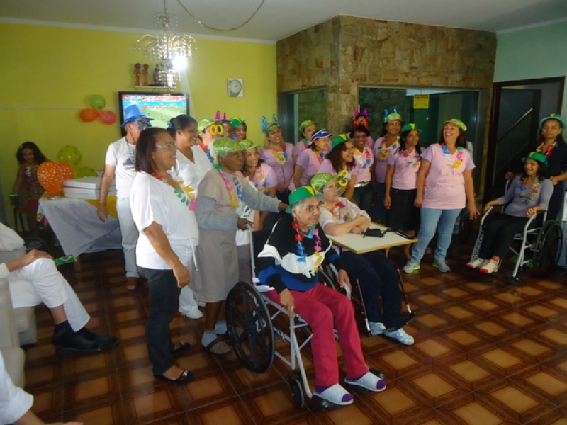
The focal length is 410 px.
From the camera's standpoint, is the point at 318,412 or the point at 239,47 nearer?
the point at 318,412

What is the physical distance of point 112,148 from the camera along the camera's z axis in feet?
11.6

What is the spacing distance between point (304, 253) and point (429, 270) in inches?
91.9

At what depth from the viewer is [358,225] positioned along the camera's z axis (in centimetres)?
297

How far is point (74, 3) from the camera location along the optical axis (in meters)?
4.47

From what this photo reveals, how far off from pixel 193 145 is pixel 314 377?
5.83 feet

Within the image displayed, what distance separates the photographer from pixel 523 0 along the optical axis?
14.7 feet

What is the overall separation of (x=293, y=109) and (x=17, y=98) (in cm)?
391

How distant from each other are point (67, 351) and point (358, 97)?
14.6 feet

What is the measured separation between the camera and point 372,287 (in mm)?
2811

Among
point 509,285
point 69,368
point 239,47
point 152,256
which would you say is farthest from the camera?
point 239,47

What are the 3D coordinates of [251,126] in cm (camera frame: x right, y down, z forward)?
(-51, -140, 664)

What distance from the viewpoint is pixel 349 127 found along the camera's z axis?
535 centimetres

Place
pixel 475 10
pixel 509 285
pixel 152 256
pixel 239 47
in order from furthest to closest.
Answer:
pixel 239 47
pixel 475 10
pixel 509 285
pixel 152 256

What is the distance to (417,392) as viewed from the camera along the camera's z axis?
7.63 ft

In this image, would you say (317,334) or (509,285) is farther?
(509,285)

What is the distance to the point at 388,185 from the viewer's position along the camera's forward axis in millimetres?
4430

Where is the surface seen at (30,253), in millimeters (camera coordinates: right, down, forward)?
(-1569, 252, 2527)

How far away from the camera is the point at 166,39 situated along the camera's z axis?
175 inches

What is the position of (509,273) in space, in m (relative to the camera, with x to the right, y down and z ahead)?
(2.19, 0.59, 3.94)

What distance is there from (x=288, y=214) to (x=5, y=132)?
4.63 meters

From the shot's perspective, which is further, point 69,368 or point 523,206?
point 523,206

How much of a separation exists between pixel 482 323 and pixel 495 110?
4.40 m
